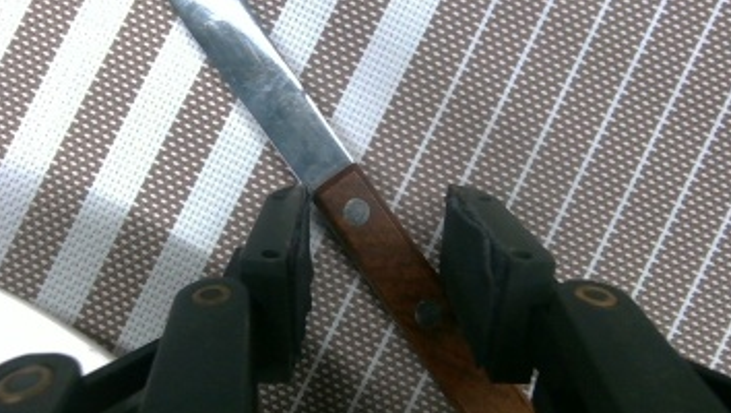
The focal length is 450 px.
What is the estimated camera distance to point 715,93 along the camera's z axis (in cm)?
11.7

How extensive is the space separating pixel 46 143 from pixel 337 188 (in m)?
0.072

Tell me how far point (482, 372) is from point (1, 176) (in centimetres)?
12.0

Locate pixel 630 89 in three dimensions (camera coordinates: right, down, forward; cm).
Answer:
(6.6, -2.9, 11.6)

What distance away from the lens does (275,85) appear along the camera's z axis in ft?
0.357

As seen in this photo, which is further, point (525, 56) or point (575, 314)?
point (525, 56)

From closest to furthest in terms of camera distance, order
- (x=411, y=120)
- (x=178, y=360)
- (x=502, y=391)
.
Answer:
1. (x=178, y=360)
2. (x=502, y=391)
3. (x=411, y=120)

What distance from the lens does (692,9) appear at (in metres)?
0.117

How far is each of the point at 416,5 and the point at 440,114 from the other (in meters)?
0.028

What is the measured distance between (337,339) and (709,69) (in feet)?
0.378

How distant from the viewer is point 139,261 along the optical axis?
0.106 meters

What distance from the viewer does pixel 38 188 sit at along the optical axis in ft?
0.344

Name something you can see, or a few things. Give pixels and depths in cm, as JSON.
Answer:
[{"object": "striped placemat", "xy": [618, 100], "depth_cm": 11.5}, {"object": "knife", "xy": [376, 250], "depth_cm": 10.5}]

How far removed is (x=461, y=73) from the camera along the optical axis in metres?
0.113

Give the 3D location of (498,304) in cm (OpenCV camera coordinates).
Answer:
(2.1, 1.6, 7.2)

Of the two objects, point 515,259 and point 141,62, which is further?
point 141,62

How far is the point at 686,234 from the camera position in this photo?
11.6 centimetres

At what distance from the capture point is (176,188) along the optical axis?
0.352 ft
